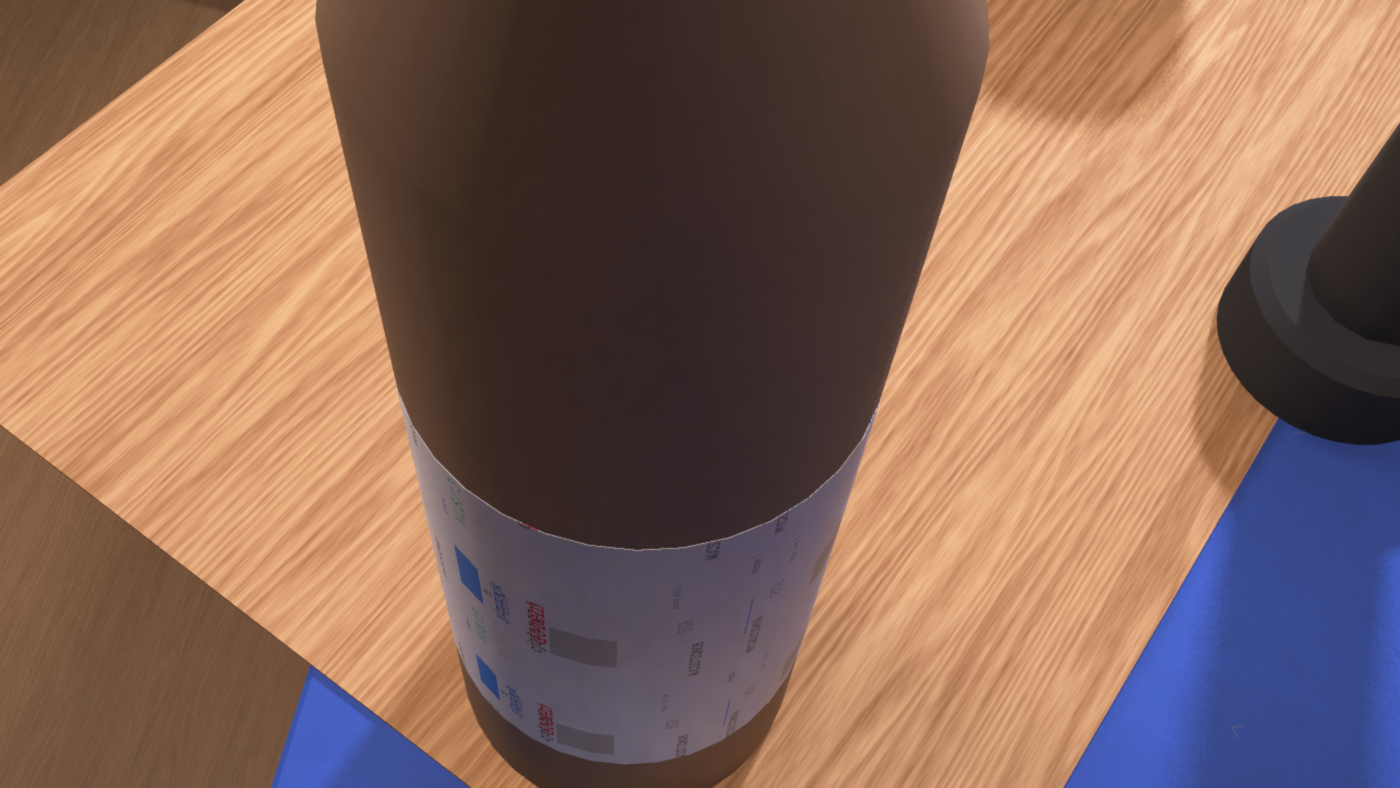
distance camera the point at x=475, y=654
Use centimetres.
Around 31.3 cm.

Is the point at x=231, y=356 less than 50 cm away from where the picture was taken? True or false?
True.

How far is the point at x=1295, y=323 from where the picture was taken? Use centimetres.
I'd estimate 41.3 cm.

